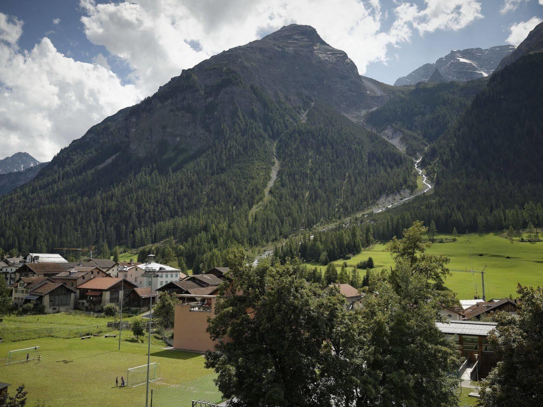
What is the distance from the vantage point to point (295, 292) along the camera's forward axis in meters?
19.9

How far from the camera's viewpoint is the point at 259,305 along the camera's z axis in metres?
20.8

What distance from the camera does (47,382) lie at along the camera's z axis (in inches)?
1376

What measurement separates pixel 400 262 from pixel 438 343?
785 centimetres

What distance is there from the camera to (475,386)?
117 feet

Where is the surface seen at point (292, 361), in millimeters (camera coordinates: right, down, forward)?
(1067, 7980, 18712)

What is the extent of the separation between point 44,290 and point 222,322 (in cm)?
7638

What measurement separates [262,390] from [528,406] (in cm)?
1280

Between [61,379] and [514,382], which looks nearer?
[514,382]

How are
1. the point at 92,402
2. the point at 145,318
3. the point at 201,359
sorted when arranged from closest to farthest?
the point at 92,402
the point at 201,359
the point at 145,318

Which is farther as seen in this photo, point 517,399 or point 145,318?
point 145,318

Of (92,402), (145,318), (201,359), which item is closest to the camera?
(92,402)

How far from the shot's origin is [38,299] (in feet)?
263

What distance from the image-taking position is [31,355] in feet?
147

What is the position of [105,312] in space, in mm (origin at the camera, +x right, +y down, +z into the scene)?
(-33549, 22293, 75659)

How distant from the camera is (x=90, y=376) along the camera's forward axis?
37.1 metres

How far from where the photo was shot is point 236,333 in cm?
2039

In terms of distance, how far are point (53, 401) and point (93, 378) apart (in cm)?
640

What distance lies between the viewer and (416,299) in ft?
83.7

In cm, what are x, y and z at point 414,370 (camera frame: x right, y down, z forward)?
(803, 945, 2096)

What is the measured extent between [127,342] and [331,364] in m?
44.7

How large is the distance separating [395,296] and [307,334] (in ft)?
21.3
